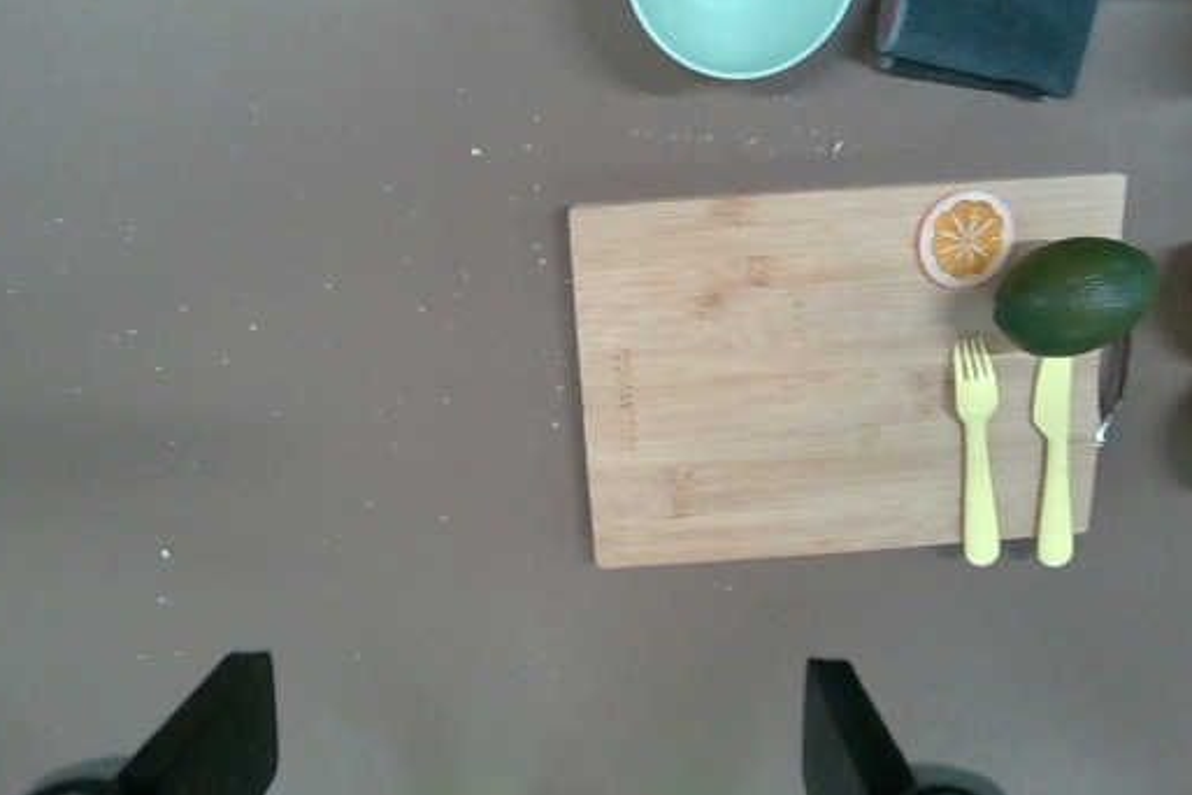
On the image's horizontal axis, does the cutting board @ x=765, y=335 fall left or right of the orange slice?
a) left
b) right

a

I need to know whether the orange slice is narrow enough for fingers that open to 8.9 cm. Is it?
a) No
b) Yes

b

